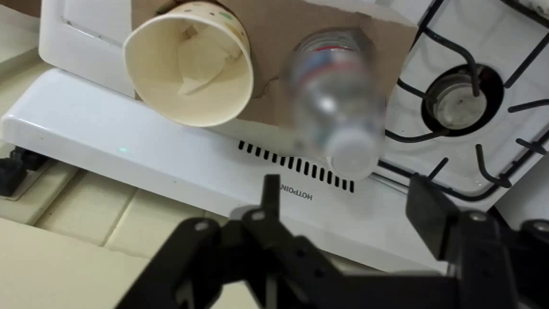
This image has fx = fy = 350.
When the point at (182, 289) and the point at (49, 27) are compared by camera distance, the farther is the point at (49, 27).
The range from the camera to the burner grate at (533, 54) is 14.7 inches.
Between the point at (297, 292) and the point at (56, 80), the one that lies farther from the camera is the point at (56, 80).
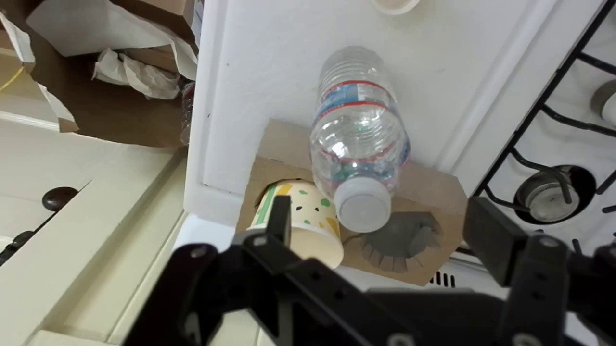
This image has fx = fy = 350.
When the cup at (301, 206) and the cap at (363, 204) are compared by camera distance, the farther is the cup.
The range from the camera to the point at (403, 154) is 8.1 inches.
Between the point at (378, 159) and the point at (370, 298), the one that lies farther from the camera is the point at (378, 159).
